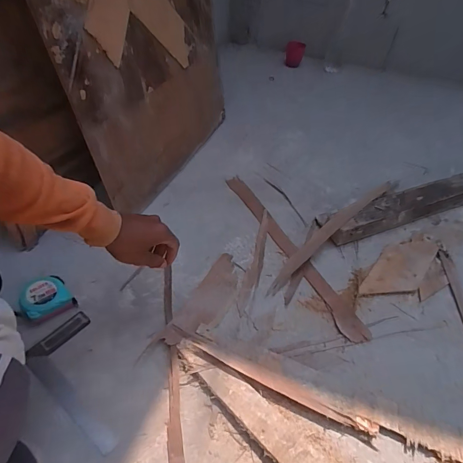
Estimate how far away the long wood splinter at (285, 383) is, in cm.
57.5
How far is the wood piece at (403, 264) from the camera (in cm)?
77.0
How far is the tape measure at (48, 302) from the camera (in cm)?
63.5
